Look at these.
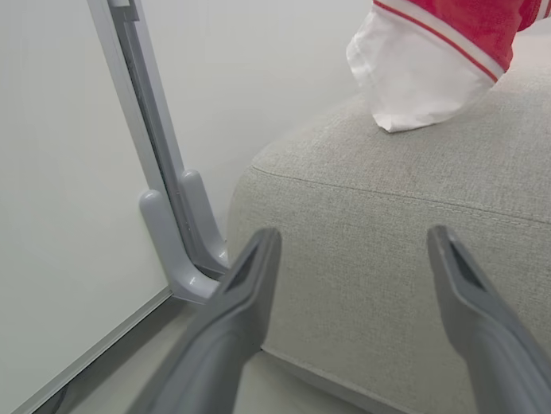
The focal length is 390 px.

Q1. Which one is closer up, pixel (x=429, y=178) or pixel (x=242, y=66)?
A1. pixel (x=429, y=178)

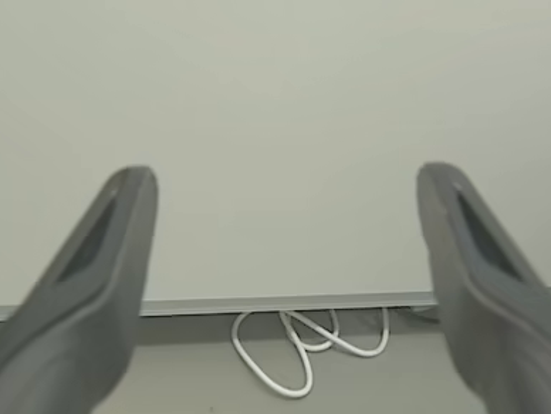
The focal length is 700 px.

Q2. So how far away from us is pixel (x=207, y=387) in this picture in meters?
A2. 0.821 m

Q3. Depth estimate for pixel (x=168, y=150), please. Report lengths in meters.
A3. 0.723 m

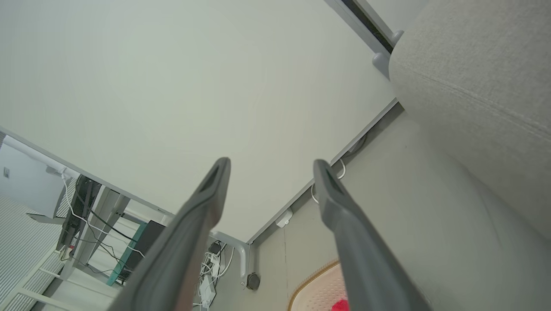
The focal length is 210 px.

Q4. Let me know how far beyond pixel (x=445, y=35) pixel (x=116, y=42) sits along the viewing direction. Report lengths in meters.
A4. 0.310 m

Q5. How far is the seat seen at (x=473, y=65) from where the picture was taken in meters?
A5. 0.223 m

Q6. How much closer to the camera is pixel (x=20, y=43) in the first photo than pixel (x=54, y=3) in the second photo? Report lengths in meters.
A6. 0.159 m

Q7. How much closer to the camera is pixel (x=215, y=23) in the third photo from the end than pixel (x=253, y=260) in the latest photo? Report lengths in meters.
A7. 0.366 m

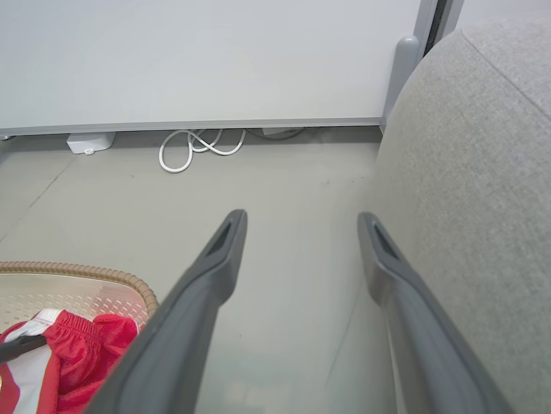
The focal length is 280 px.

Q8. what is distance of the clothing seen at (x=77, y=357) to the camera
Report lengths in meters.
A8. 0.273 m

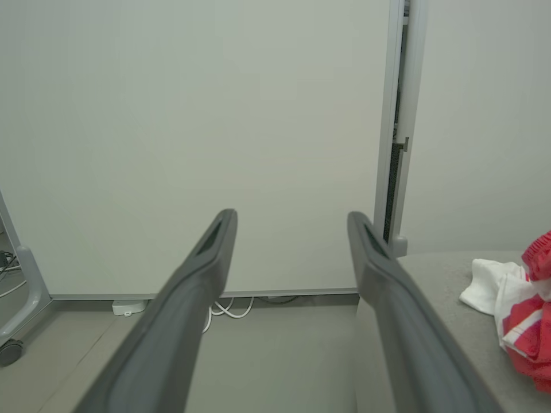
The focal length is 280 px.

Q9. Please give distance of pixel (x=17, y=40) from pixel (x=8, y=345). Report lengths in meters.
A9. 0.730 m

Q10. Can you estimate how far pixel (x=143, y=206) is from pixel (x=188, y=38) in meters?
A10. 0.411 m

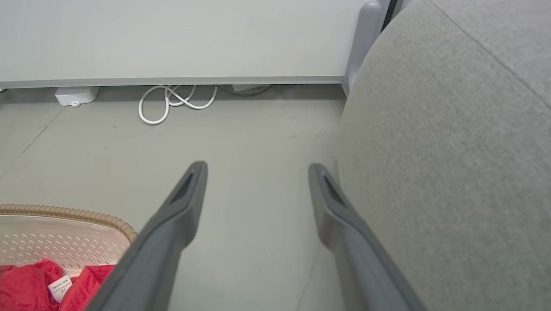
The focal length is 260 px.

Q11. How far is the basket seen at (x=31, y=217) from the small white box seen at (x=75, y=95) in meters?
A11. 0.496 m

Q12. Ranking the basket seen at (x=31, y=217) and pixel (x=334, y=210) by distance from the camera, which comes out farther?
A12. the basket seen at (x=31, y=217)

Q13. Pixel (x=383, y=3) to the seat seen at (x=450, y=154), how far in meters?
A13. 0.471 m

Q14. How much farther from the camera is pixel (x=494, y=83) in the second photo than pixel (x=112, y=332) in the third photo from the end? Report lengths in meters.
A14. 0.411 m

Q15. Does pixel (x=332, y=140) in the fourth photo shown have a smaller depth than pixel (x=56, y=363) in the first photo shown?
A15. no

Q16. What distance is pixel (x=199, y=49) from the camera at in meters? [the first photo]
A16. 0.667 m

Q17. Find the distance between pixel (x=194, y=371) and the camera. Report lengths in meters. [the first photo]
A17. 0.069 m

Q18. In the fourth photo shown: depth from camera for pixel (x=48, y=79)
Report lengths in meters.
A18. 0.583 m

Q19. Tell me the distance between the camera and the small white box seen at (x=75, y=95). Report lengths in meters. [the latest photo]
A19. 0.637 m

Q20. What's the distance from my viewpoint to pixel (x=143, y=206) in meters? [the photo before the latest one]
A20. 0.733 m

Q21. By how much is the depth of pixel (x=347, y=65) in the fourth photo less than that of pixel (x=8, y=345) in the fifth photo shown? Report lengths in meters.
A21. 0.199 m

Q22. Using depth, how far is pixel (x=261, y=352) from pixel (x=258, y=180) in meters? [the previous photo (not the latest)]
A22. 0.437 m

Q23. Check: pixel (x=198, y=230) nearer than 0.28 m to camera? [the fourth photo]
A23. no

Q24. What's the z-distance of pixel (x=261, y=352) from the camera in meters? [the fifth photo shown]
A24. 0.718 m

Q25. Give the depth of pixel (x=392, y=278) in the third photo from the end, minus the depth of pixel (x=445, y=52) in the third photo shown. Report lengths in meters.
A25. -0.196 m

